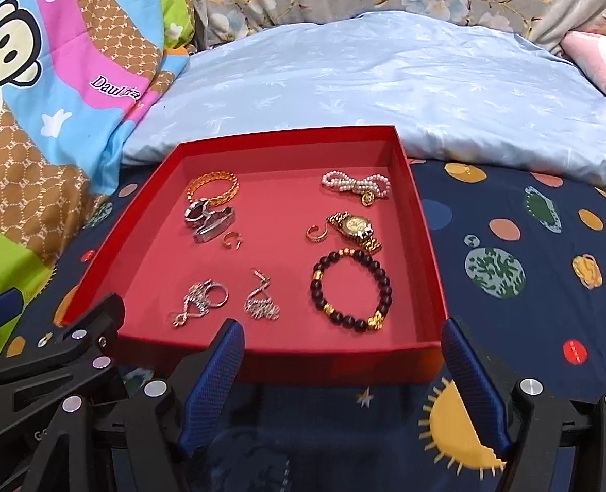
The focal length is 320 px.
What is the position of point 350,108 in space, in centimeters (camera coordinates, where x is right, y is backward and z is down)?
(5.5, -36.4, -16.9)

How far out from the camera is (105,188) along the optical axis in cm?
37.9

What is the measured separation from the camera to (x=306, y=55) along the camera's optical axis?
621 mm

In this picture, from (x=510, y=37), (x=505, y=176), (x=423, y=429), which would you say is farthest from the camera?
(x=510, y=37)

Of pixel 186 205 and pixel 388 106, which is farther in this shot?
pixel 388 106

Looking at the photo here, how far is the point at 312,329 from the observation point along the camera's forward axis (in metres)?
0.200

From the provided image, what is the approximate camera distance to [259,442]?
0.497 ft

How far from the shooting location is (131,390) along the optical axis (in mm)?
179

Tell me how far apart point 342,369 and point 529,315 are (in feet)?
0.459

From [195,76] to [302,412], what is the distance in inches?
26.79

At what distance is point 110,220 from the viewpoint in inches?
13.25

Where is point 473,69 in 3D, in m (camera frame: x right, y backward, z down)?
(0.338, -0.512, -0.365)

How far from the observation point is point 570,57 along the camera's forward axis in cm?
61.2

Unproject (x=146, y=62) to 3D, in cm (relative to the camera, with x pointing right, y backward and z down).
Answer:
(-32.7, -50.7, -36.0)

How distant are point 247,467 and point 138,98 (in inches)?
21.49

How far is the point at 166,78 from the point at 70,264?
44.0 cm

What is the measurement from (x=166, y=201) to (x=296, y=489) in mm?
282

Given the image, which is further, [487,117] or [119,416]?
[487,117]

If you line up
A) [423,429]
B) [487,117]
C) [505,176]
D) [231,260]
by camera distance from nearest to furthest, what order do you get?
[423,429]
[231,260]
[505,176]
[487,117]

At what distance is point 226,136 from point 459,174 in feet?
0.813

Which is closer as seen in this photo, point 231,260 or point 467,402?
point 467,402

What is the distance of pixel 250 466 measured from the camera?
0.142m

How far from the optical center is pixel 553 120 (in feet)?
1.095
